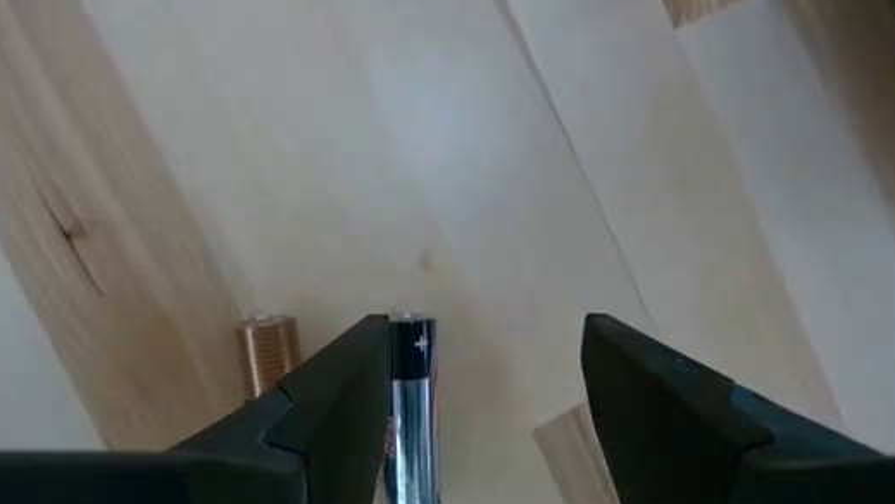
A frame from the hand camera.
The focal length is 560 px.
Input: How far should I advance the hand so its fingertips are level with the copper-topped battery at (269, 330)?
Output: Estimated 1.6 centimetres.
Input: Does the robot need to move its hand up or down, as its camera sees things, to point at the black-and-silver battery at (411, 472)?
Output: Shift down.
Input: Horizontally speaking, is the copper-topped battery at (269, 330) right of the tool tip?
Output: No.
Input: The gripper needs to line up with the black-and-silver battery at (411, 472); what side-to-side move does that take?
Output: My estimate is 1.5 centimetres to the left.
